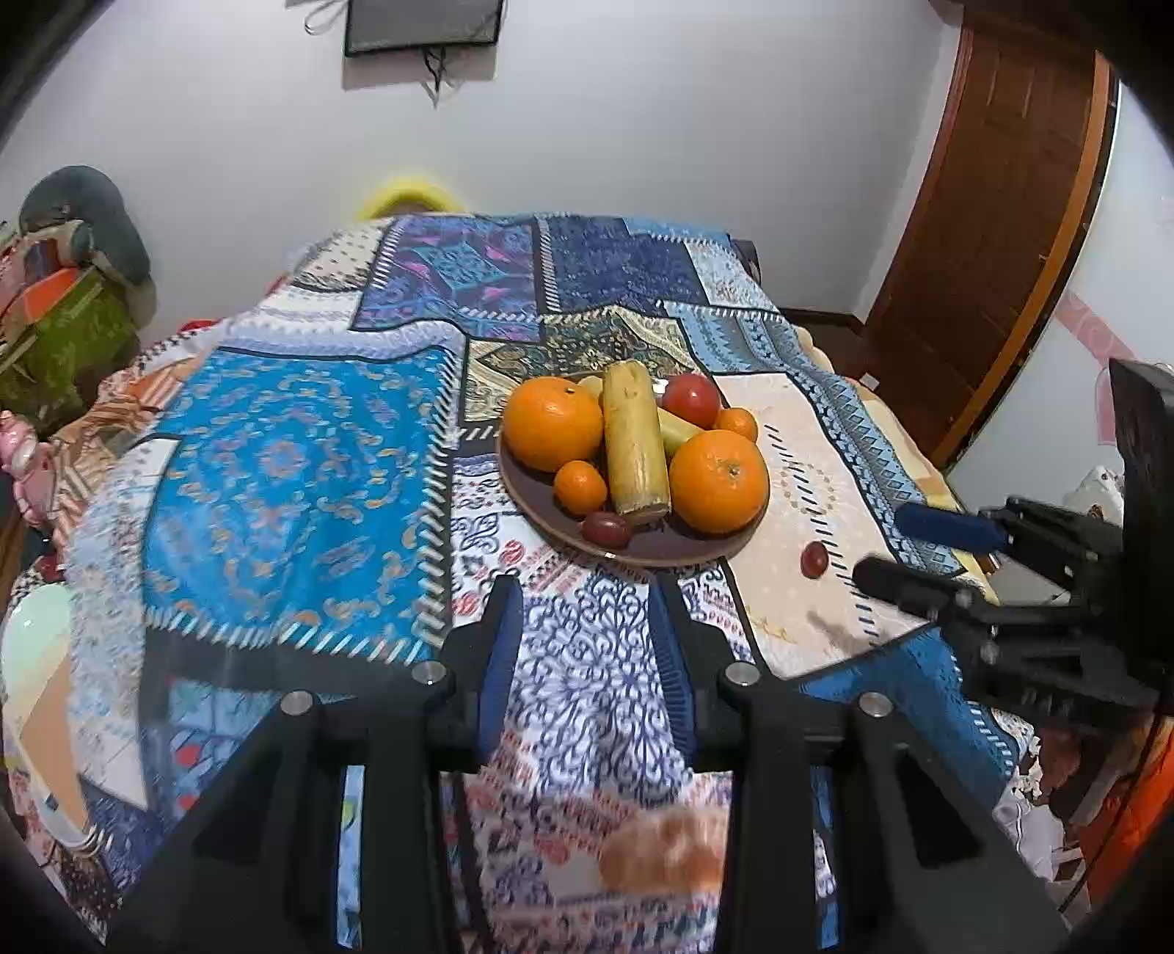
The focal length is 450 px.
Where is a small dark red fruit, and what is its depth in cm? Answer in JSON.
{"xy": [609, 531], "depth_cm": 25.2}
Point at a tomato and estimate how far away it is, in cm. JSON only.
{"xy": [690, 395], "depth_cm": 32.9}
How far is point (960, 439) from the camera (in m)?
1.02
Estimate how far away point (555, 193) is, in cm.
117.2
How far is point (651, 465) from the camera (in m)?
0.27
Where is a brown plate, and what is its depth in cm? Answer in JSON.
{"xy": [670, 541], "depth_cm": 27.2}
